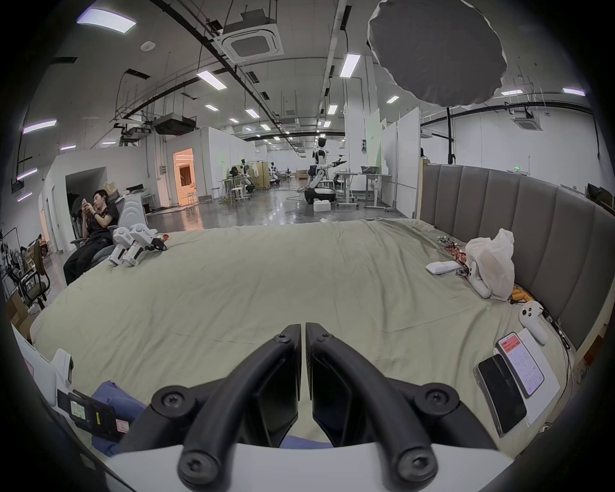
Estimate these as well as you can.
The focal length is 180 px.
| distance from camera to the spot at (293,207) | 158.8 inches |
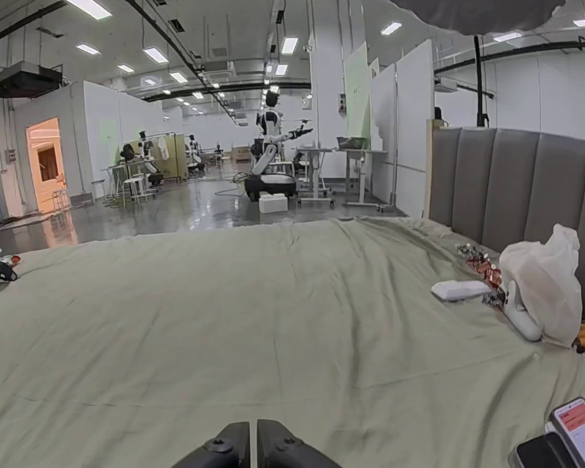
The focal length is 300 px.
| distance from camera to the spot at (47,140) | 215.1 inches |
